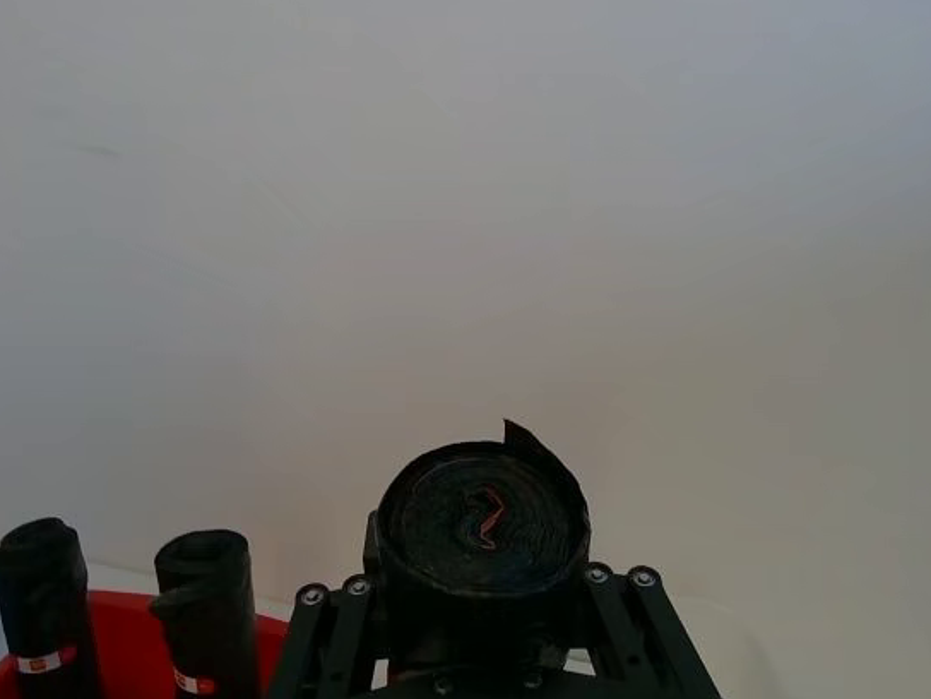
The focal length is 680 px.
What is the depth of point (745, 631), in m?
0.398
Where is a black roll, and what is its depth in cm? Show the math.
Pixel: (204, 605)
Endpoints: (164, 633), (253, 628)
Span in the image = √((253 - 164)² + (633 - 628)²) = 89 px
Physical span ≈ 4.5 cm
Distance from the camera = focal length × physical span / span in the image = 680 × 4.5 / 89 = 34.4 cm
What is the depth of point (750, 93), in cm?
37.5
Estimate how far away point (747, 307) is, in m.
0.409
